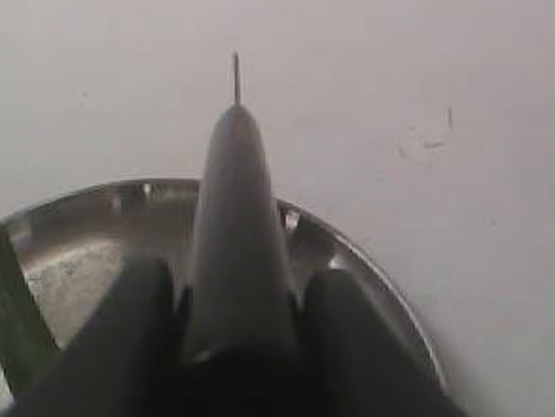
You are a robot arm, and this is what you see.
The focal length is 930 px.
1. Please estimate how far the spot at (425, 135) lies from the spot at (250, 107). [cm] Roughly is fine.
Measured in 3D, the distance from the spot at (425, 135) to the spot at (250, 107) is 10 centimetres.
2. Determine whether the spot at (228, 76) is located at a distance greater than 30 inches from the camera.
No
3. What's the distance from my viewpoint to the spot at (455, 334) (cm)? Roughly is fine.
Along the camera's viewing axis, the spot at (455, 334) is 43 centimetres out.
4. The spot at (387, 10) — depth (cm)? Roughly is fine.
In camera coordinates, the spot at (387, 10) has a depth of 58 centimetres.
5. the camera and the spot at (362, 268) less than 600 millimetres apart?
Yes
